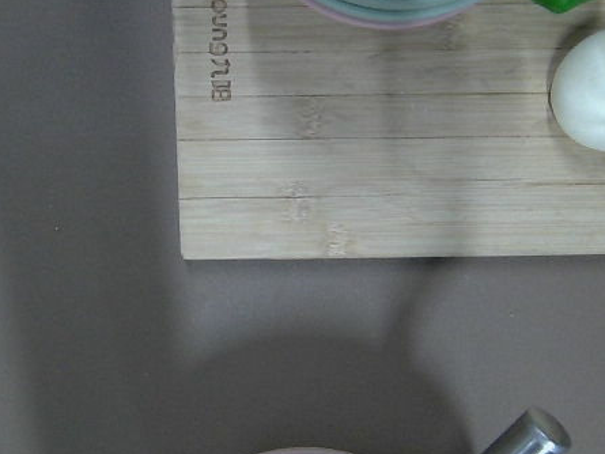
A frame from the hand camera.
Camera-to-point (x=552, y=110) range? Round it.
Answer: Around 0.33 meters.
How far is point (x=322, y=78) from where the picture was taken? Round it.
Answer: I'd say 0.32 meters.
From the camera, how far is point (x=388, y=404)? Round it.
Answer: I'd estimate 0.37 meters.
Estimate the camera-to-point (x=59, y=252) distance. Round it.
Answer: Its depth is about 0.34 meters.
